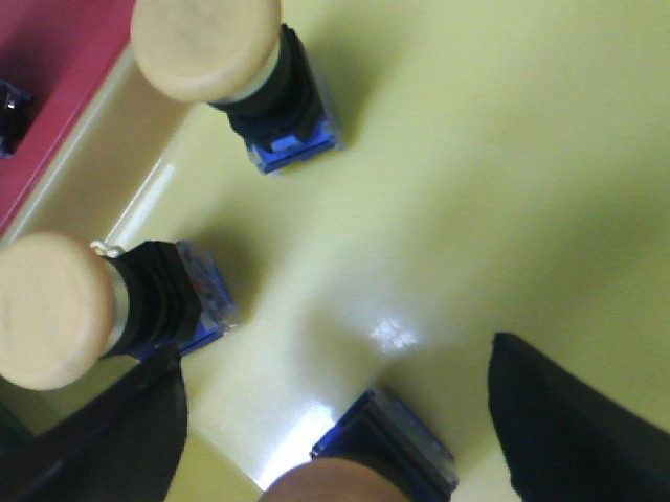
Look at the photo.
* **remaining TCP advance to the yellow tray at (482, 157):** 8.3cm
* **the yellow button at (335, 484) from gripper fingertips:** 2.6cm
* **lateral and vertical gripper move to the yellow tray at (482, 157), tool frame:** right 4.9cm, up 3.4cm
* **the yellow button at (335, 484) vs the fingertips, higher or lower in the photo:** lower
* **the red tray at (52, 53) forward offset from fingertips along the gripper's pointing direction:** 14.3cm
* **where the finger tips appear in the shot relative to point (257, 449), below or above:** above
